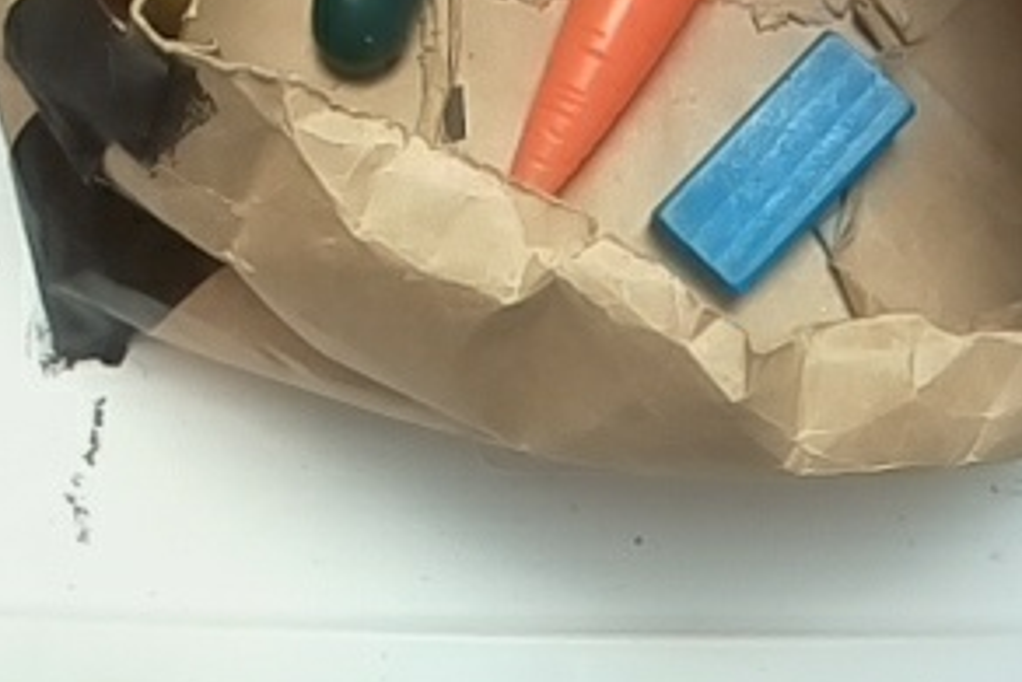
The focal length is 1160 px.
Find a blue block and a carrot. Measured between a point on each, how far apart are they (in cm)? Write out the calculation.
Blue block: at (785, 169), depth ~ 27.0 cm
Carrot: at (628, 29), depth ~ 27.0 cm
Offset in the image plane ~ 5.0 cm
Depth offset = 27.0 - 27.0 = 0.0 cm
Straight-line distance = sqrt(offset in the image plane**2 + depth offset**2) = sqrt(5.0**2 + 0.0**2) = 5.0 cm
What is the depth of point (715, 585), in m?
0.277
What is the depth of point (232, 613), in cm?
28.1
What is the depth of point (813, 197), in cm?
26.9
